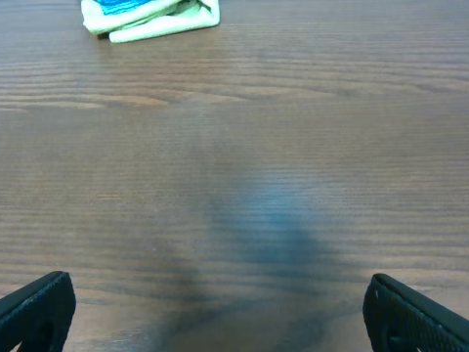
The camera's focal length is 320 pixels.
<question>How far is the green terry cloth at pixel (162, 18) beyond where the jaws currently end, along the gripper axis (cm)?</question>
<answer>33.7 centimetres.</answer>
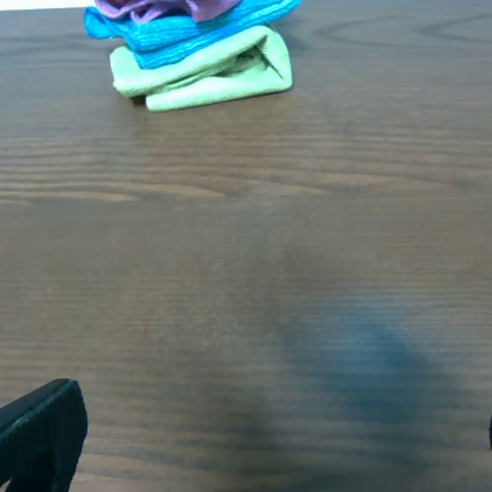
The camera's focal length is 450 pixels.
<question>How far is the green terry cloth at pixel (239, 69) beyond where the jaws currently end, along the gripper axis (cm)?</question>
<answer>34.8 centimetres.</answer>
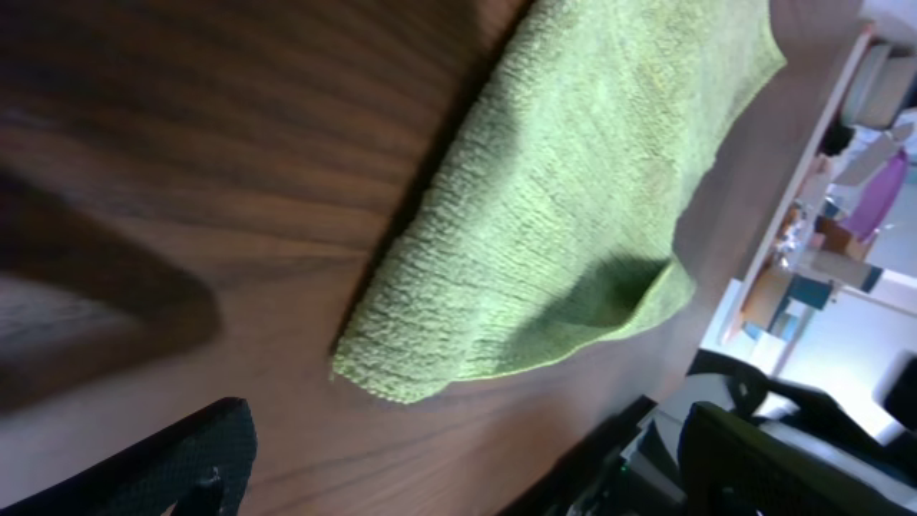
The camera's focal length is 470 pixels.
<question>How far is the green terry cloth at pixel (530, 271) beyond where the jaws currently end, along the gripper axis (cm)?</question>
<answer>10.0 centimetres.</answer>
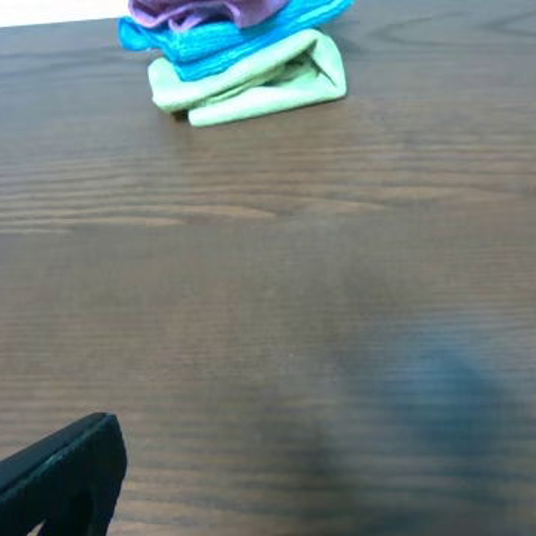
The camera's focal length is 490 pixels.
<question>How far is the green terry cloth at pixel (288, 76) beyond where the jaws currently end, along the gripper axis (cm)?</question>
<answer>34.9 centimetres.</answer>
